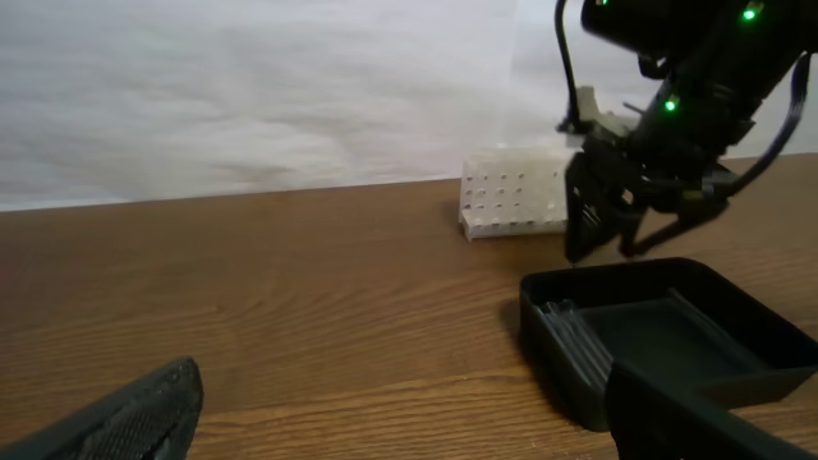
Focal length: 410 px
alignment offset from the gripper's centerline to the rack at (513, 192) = Right: 119 mm, down: 98 mm.
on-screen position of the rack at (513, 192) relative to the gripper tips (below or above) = Above.
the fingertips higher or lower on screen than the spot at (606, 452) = Higher.
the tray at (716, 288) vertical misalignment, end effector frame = Down: 129 mm.
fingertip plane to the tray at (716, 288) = 236 mm.
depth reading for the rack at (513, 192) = 481 mm.
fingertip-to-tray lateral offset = Right: 269 mm.
